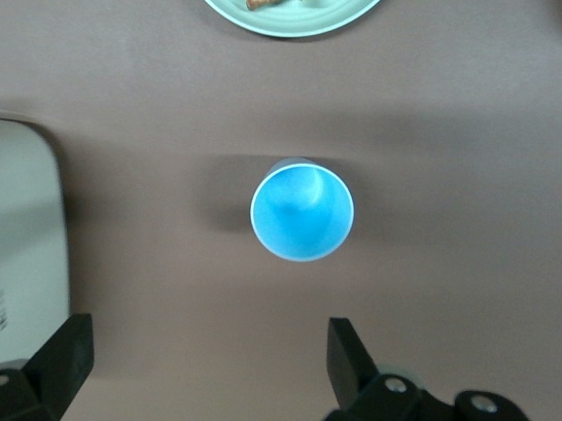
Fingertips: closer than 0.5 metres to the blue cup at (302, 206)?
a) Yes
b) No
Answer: a
